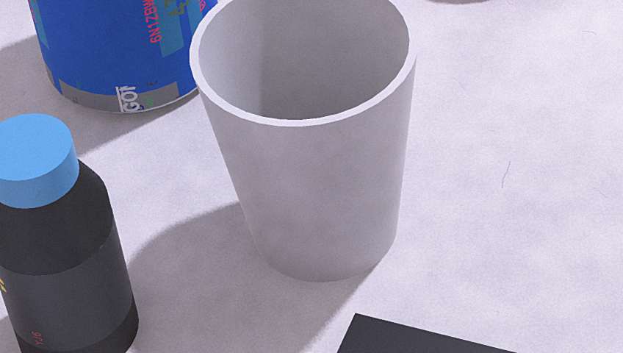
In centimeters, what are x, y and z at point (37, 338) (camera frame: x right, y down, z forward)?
(-9.4, 5.5, 59.4)

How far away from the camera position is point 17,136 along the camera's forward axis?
21.99 inches

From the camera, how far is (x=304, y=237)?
60.5cm

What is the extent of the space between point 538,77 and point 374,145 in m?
0.139

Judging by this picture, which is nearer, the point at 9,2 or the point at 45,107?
the point at 45,107

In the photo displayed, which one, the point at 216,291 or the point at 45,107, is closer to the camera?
the point at 216,291

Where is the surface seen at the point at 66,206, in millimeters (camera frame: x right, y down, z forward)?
(-79, 10, 559)

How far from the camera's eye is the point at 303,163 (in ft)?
1.869

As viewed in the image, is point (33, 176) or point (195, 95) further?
point (195, 95)

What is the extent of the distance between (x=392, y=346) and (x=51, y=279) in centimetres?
11.9

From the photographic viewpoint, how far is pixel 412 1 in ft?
2.392

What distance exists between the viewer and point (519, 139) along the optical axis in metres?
0.668

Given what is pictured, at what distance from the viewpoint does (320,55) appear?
625 millimetres

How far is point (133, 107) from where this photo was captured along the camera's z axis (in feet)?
2.259

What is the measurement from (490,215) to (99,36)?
0.535ft

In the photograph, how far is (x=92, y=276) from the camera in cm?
57.7

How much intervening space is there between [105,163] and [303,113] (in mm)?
88

